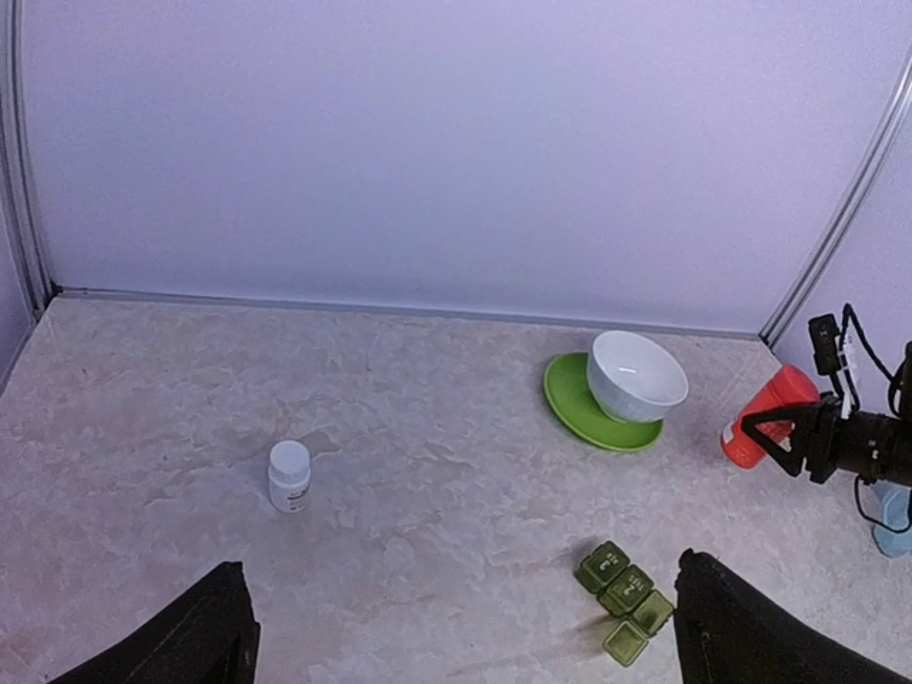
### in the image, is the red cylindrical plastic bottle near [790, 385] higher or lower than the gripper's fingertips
Higher.

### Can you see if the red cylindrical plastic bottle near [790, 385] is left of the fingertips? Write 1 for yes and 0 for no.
0

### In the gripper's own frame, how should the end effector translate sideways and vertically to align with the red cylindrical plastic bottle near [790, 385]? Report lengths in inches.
Right by 12.2 in, down by 4.9 in.

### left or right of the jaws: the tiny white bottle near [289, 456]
Left.

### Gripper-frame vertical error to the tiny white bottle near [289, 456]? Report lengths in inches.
Down by 5.5 in.

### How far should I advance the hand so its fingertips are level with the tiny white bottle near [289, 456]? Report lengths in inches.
8.3 in.

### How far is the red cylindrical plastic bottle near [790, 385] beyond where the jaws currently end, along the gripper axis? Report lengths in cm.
27.6 cm.

